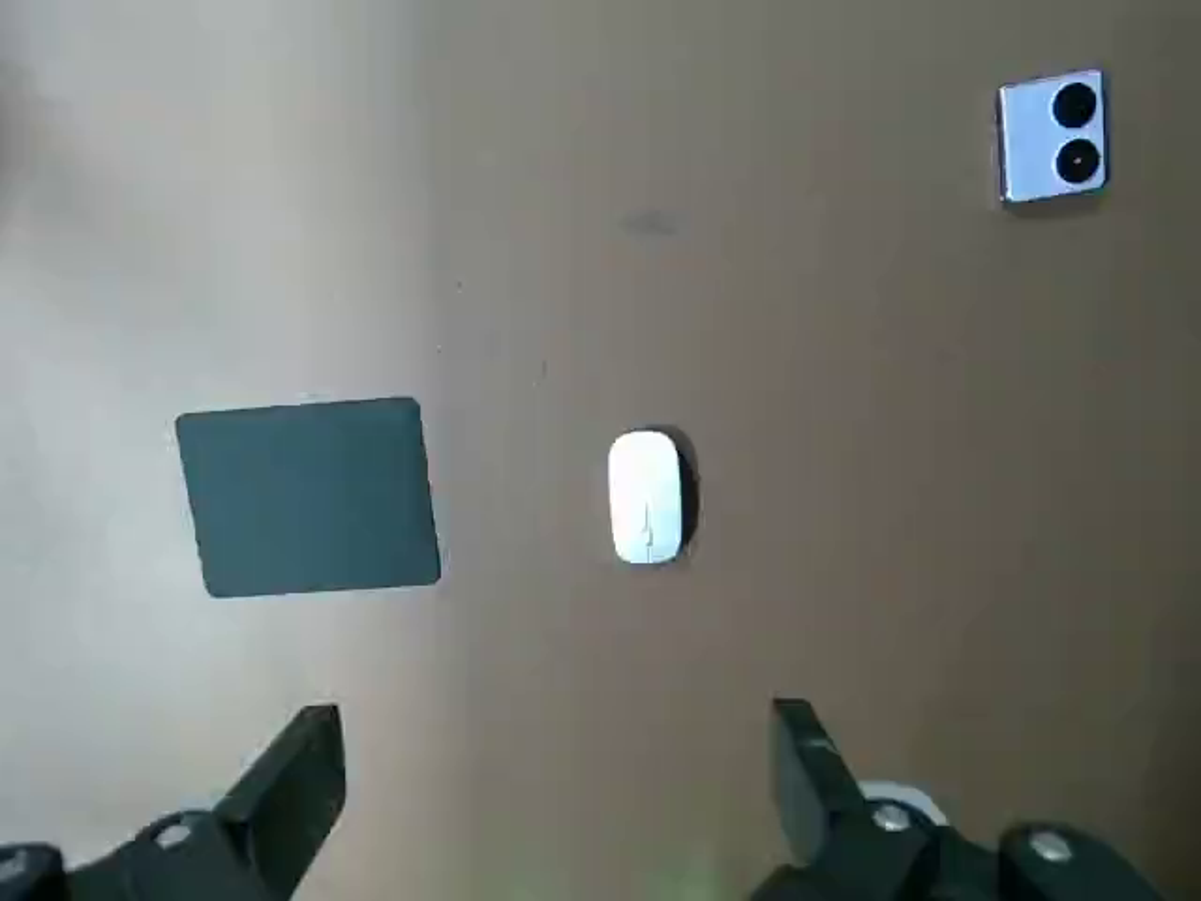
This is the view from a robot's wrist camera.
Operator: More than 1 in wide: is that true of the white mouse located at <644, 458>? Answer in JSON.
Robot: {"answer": true}
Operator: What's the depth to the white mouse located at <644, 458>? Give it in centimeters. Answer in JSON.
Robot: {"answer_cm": 59.2}
